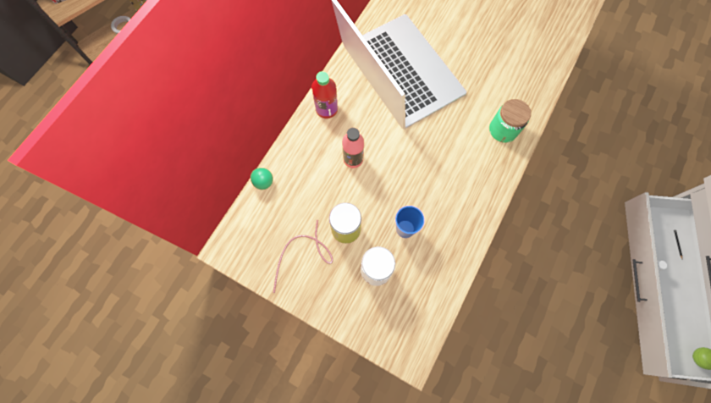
**Question:** Please report the distance between the lens and the bottle at (325,96).
**Answer:** ~41.1 inches.

**Question:** From where the camera sits, does pixel (116,73) lie nearer than the laptop at (404,64)? Return a boolean.
**Answer:** True

**Question:** quick q: pixel (586,174) under 30 inches from the cam? Return a boolean.
**Answer:** False

**Question:** Checking: how far is the ball at (261,179) from my camera right now?
**Answer:** ~40.7 inches.

**Question:** what depth is pixel (427,111) at
**Answer:** ~44.9 inches.

